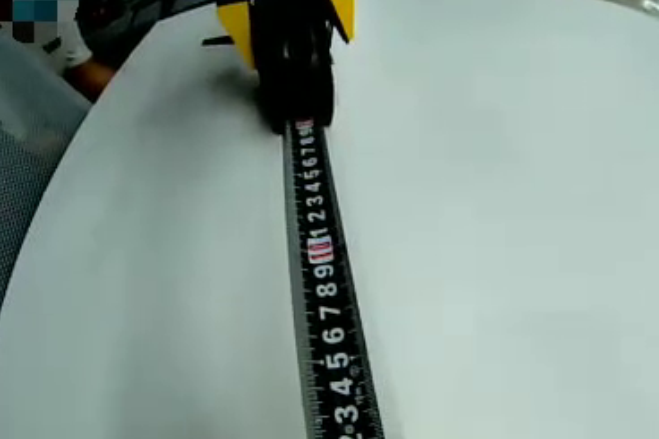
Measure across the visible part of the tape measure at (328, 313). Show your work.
Physical size ≈ 2.4 cm
Opposite edges: (296, 320), (358, 308)
Size in pixels = √((358 - 296)² + (320 - 308)²) = 63 px
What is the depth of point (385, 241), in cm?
17.6
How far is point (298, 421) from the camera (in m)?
0.135
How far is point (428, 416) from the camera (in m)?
0.134
